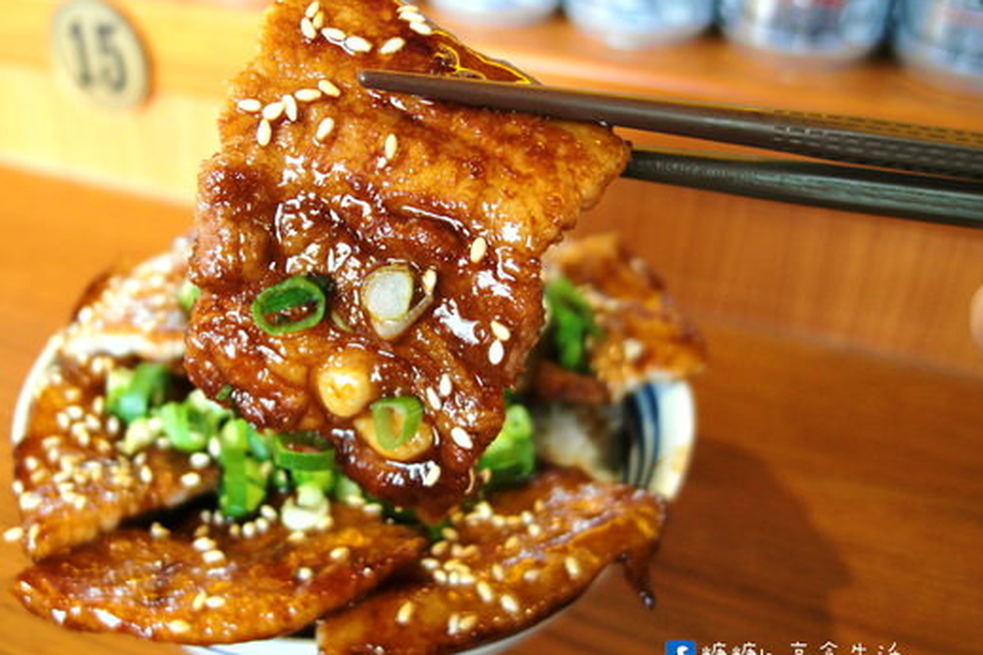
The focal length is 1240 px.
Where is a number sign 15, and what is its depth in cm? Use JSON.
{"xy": [99, 54], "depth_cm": 44.8}
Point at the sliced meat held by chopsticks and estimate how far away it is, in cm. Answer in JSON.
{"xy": [376, 242], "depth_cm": 24.8}
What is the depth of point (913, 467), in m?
0.339
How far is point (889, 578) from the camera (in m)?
0.307
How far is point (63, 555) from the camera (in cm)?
26.0
